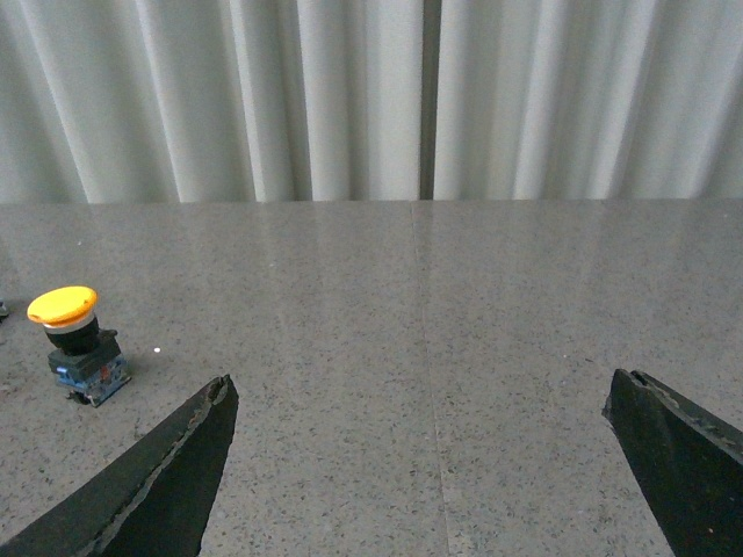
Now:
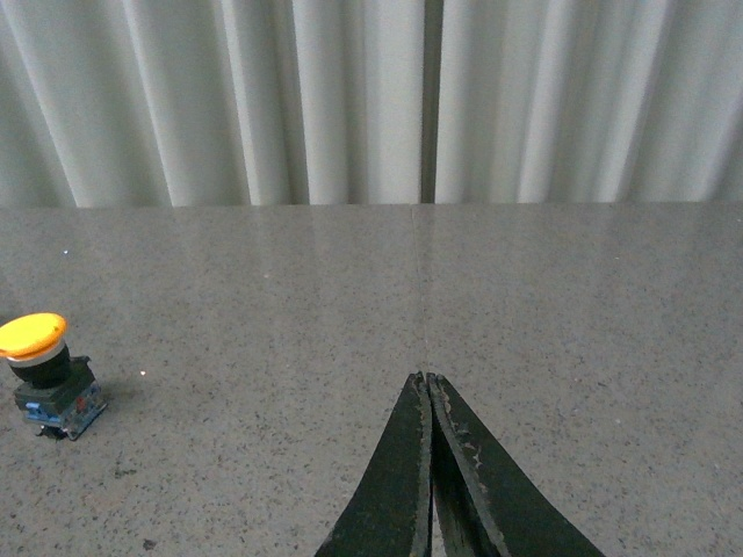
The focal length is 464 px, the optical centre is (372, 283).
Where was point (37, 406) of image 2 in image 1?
[66, 371]
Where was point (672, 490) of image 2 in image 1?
hidden
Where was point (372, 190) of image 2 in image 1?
[372, 187]
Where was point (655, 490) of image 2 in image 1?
hidden
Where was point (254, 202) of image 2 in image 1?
[259, 198]
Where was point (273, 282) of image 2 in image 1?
[278, 270]
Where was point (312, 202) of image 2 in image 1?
[315, 198]
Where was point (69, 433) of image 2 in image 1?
[91, 400]
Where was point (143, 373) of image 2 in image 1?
[157, 350]
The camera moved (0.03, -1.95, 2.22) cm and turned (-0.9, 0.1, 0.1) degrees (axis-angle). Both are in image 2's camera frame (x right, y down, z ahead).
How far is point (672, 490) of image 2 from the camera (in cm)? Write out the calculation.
Match in image 1: hidden, so can't triangulate
Depth by eye ≈ 25.6 cm
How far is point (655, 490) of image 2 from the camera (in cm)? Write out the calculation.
Match in image 1: hidden, so can't triangulate
Depth by eye ≈ 25.7 cm
